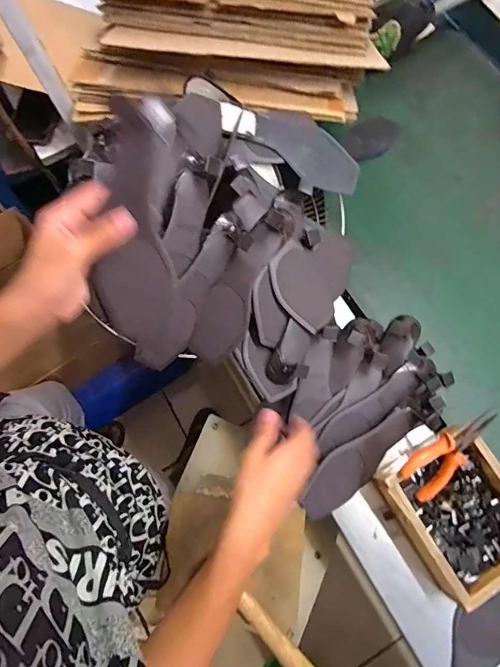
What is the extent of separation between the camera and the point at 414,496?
1.816 ft

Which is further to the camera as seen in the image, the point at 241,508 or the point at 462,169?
the point at 462,169

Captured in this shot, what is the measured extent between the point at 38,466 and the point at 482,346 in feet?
2.260

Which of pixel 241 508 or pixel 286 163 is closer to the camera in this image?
pixel 241 508

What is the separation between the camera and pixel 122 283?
40.0 centimetres

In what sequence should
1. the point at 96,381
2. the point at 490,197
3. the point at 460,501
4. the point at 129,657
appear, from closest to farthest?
1. the point at 129,657
2. the point at 460,501
3. the point at 490,197
4. the point at 96,381

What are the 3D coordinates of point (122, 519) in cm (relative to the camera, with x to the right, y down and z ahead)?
(-14.6, 21.4, 46.9)

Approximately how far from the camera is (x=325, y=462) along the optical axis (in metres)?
0.565

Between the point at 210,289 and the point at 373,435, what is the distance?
306 mm

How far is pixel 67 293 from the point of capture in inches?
14.73

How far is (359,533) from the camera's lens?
0.583 metres

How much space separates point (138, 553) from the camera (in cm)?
47.8

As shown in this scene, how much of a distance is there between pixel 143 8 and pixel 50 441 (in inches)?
25.25

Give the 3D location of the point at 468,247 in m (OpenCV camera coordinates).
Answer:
(0.398, -0.157, 0.741)

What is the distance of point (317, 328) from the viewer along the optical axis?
0.561m

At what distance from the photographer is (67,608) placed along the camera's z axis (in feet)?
0.878

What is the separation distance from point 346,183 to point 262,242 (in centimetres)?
17.0

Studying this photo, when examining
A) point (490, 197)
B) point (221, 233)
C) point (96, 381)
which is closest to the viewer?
point (221, 233)

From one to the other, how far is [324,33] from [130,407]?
1129mm

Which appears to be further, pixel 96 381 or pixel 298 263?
pixel 96 381

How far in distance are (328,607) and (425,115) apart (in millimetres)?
1375

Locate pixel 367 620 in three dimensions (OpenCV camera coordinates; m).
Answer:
(0.352, 0.861, 1.223)

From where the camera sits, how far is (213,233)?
1.685ft
